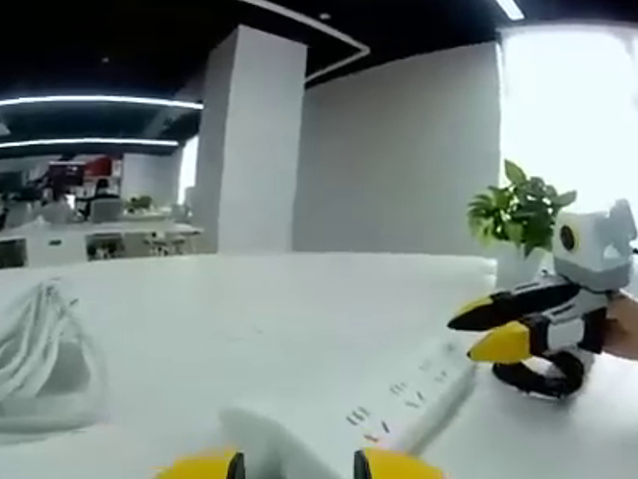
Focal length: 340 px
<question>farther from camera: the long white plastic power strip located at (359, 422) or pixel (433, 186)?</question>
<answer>pixel (433, 186)</answer>
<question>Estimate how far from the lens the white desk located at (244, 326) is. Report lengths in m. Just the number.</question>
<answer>0.35</answer>
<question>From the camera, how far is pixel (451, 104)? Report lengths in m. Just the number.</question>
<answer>2.50</answer>
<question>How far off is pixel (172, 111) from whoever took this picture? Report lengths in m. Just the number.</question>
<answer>4.35</answer>
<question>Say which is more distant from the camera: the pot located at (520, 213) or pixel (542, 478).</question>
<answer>pot located at (520, 213)</answer>
